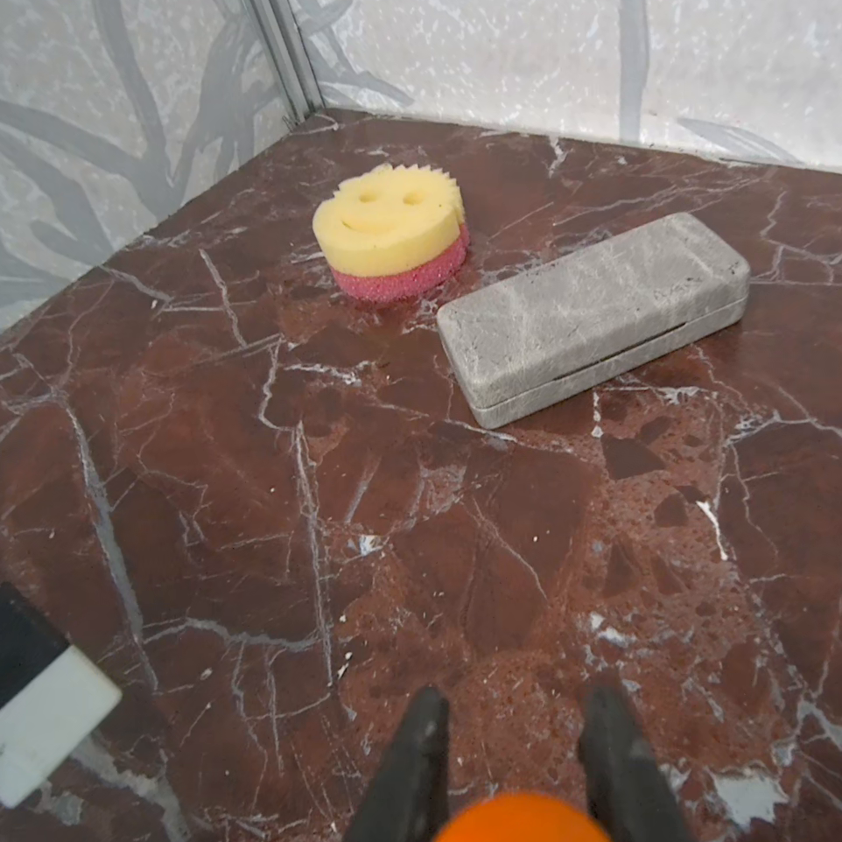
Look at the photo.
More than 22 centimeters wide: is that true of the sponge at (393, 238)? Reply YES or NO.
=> NO
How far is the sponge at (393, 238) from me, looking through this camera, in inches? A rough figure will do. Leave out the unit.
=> 14
